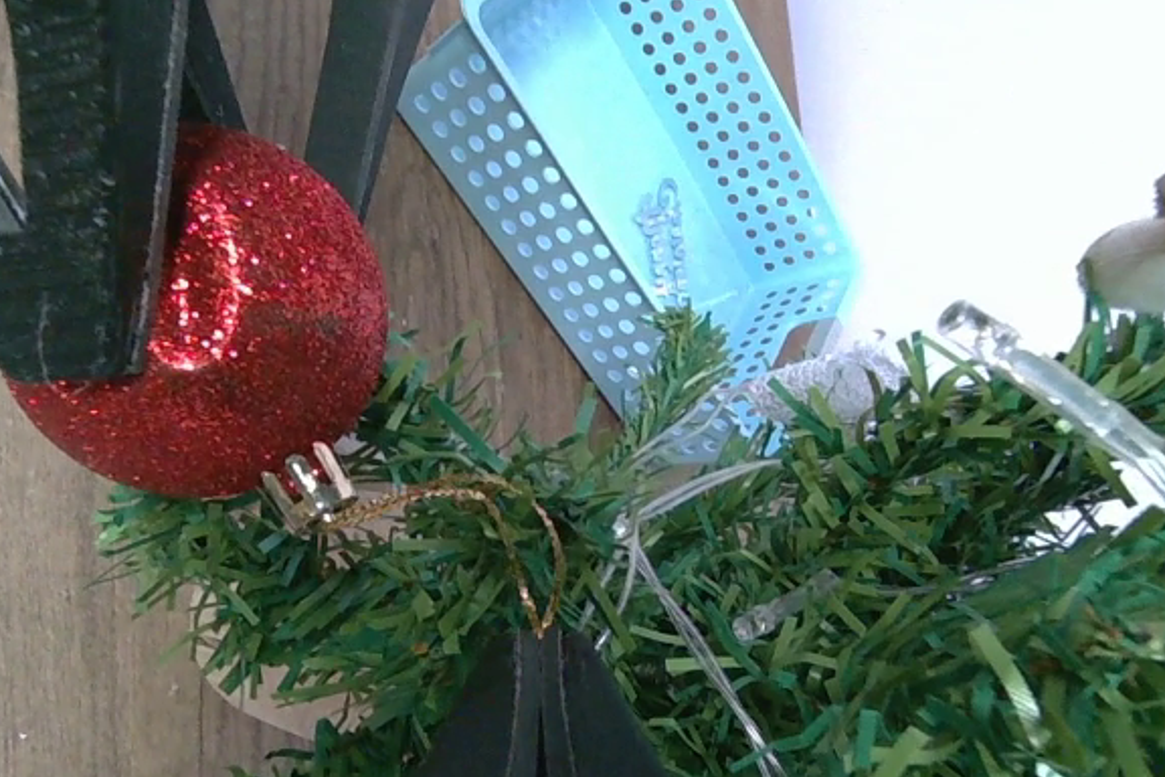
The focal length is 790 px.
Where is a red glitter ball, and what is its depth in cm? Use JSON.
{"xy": [270, 332], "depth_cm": 9.0}
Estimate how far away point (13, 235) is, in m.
0.078
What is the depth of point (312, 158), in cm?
12.0
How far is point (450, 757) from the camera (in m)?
0.063
